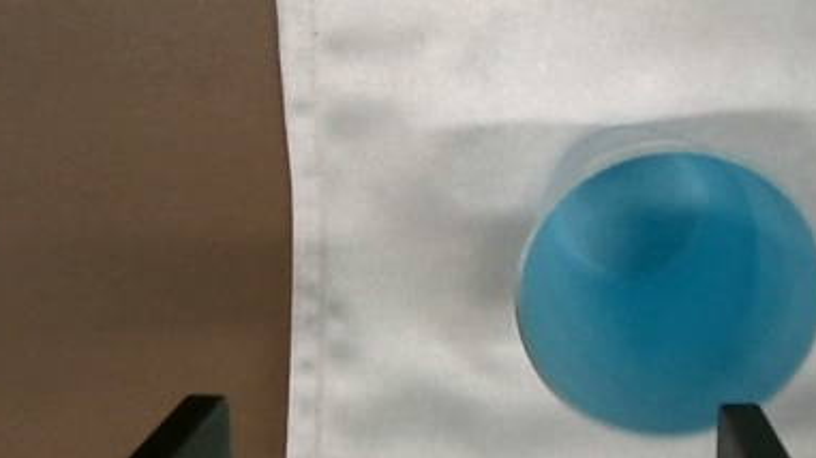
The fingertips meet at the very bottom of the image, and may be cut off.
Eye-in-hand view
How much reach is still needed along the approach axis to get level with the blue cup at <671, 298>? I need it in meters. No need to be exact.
0.11 m
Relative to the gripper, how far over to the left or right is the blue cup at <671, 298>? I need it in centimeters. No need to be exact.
6 cm to the right
